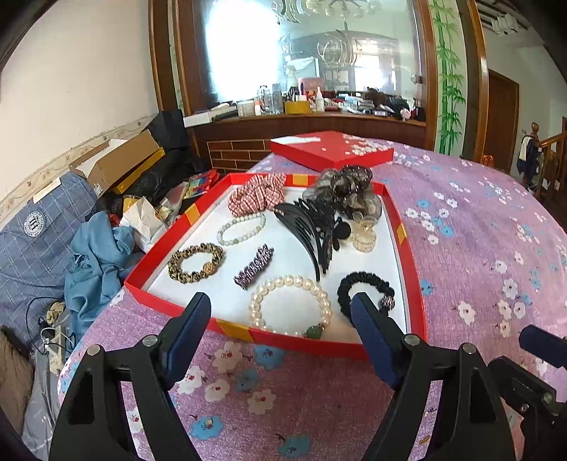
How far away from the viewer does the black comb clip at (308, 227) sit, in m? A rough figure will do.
0.21

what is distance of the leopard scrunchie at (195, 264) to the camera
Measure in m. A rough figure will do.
0.22

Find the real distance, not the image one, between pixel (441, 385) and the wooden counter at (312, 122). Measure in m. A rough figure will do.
0.89

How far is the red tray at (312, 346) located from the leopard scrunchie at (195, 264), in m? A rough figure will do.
0.15

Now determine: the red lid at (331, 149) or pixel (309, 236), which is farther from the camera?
red lid at (331, 149)

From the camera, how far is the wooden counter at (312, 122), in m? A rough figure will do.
0.78

